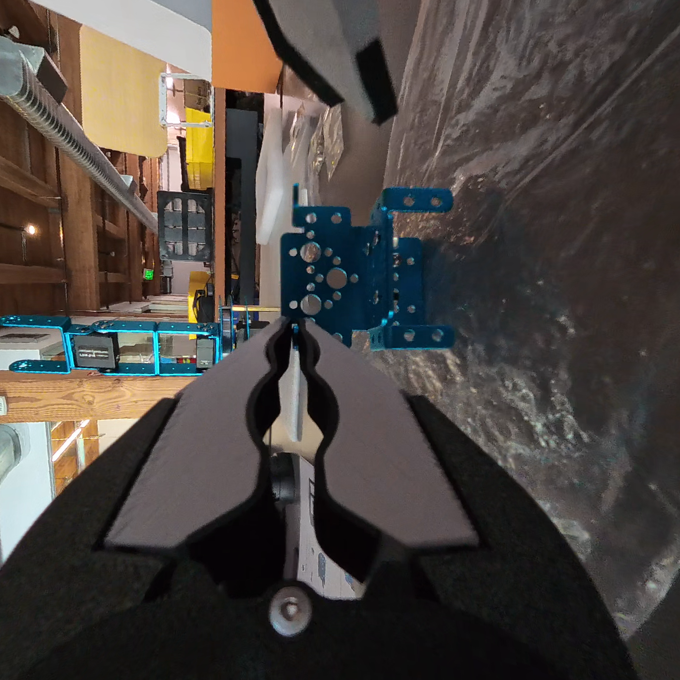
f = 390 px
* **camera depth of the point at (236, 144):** 122.7 centimeters
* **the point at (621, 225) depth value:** 9.9 centimeters
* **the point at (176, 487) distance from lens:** 6.8 centimeters
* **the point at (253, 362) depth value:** 10.5 centimeters
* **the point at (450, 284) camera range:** 15.8 centimeters
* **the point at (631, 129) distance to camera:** 9.8 centimeters
